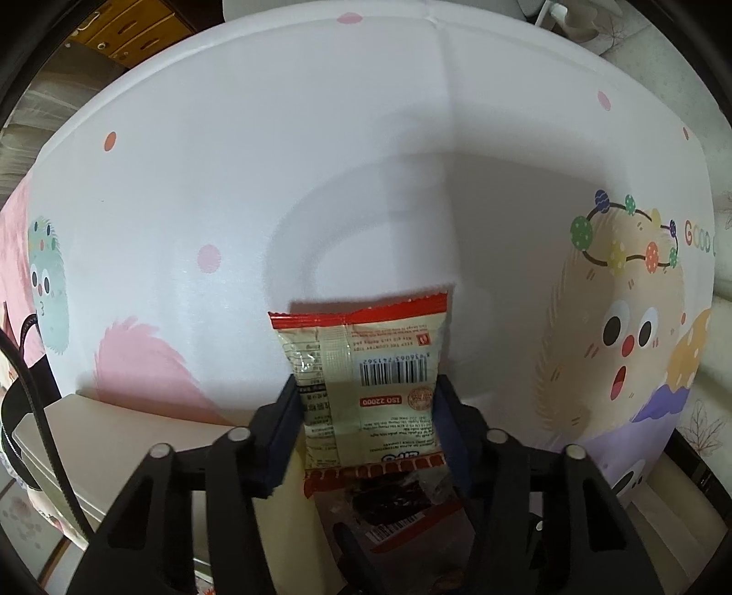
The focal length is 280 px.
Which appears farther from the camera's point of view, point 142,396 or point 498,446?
point 142,396

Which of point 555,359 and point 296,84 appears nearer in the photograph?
point 296,84

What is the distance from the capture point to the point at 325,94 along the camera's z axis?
0.276 ft

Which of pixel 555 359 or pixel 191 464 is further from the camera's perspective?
pixel 555 359

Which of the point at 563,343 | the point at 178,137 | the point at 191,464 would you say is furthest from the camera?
the point at 563,343

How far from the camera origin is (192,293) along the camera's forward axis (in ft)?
0.338

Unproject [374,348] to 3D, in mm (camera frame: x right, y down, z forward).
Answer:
(4, 14, 102)

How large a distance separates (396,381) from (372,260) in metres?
0.046

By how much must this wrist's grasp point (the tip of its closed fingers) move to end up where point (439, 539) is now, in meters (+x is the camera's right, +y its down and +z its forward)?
(0.053, 0.127, 0.014)

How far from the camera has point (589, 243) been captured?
9.7cm

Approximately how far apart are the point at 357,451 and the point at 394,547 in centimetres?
11.3

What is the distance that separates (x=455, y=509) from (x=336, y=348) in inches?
5.15

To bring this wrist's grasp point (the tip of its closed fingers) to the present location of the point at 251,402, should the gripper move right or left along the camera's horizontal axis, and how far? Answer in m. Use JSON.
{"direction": "left", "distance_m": 0.051}

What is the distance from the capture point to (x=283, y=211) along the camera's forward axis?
0.096 metres

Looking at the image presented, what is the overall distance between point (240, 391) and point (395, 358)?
0.231ft

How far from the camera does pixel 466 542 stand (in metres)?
0.147

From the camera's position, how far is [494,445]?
0.230 feet

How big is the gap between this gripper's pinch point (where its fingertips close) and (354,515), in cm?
8.5

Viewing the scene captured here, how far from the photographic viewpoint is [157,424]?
0.116 meters

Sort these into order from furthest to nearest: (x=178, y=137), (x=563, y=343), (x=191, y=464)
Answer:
(x=563, y=343)
(x=178, y=137)
(x=191, y=464)

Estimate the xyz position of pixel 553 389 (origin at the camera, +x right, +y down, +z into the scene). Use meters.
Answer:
(0.095, 0.040, 0.115)

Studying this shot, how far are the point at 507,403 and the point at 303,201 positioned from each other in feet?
0.406

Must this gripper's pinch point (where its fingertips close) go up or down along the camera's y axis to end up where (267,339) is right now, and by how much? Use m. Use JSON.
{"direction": "up", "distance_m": 0.023}

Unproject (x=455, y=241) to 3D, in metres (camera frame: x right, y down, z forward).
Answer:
(0.034, -0.025, 0.098)

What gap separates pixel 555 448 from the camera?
0.125 meters

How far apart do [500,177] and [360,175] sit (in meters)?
0.055

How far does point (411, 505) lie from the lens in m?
0.130
